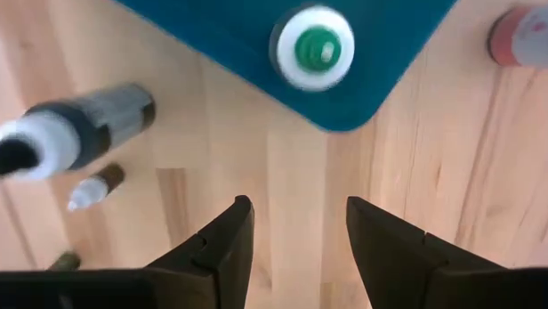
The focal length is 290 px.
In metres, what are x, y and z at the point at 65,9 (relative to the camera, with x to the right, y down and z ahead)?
(-0.137, -0.095, 0.188)

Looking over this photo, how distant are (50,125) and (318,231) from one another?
7.69 inches

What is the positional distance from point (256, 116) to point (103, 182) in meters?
0.12

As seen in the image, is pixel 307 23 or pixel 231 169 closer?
pixel 307 23

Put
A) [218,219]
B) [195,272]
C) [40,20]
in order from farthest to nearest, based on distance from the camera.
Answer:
1. [40,20]
2. [218,219]
3. [195,272]

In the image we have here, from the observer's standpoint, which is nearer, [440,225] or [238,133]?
[238,133]

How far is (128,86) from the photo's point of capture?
0.20 meters

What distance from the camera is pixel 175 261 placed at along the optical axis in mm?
60

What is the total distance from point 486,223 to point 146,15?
28.2 centimetres

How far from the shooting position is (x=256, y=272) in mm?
259

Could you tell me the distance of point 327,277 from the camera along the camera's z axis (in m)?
0.26

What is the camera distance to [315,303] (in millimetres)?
269

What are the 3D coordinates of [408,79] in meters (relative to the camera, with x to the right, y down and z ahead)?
(0.093, -0.051, 0.199)

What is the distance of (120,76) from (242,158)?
0.341 ft

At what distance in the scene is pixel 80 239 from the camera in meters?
0.25

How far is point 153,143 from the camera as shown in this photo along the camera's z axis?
219mm

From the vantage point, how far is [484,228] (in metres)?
0.24

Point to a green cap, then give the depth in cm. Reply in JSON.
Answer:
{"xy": [312, 47], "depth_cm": 9.9}
